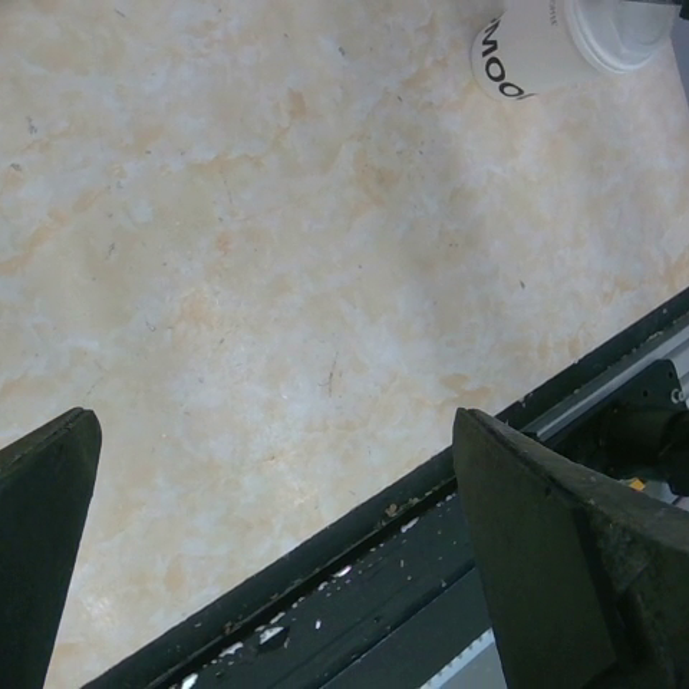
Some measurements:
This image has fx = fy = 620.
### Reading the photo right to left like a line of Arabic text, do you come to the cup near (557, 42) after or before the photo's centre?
before

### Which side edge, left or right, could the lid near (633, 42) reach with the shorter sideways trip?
right

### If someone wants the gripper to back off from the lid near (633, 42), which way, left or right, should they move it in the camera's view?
left

